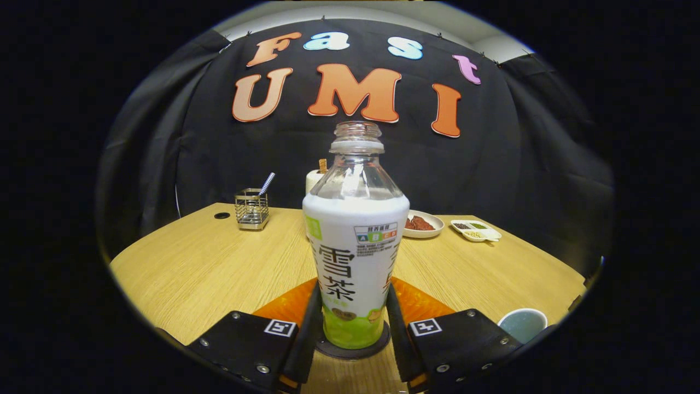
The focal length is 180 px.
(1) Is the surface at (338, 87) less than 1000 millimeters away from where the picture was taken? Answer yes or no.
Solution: yes
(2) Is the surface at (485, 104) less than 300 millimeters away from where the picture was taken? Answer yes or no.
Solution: no
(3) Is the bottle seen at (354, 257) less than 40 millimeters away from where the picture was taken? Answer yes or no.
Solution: no
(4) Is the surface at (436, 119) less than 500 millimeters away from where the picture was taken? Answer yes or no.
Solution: no
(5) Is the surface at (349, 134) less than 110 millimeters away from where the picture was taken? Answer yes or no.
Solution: yes
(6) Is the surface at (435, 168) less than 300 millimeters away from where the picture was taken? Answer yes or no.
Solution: no
